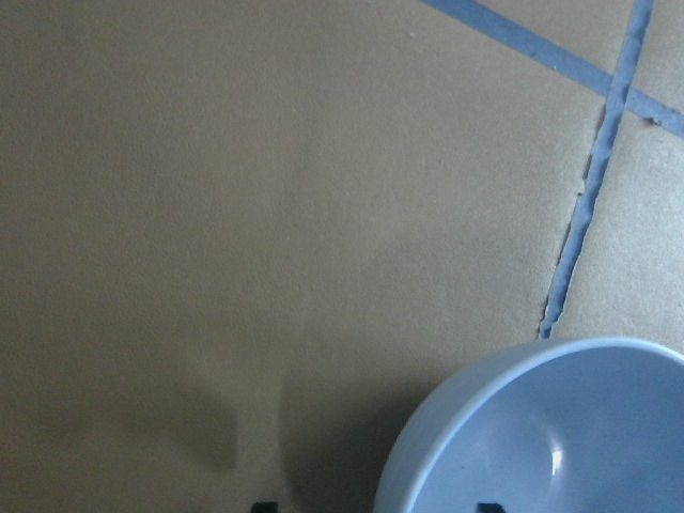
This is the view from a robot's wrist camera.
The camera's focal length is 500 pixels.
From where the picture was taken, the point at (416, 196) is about 0.19m away.
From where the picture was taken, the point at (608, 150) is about 0.21m away.
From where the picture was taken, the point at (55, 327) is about 0.16m away.
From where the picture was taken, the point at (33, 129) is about 0.15m away.
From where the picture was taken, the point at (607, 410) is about 0.19m away.
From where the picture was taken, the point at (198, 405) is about 0.17m away.
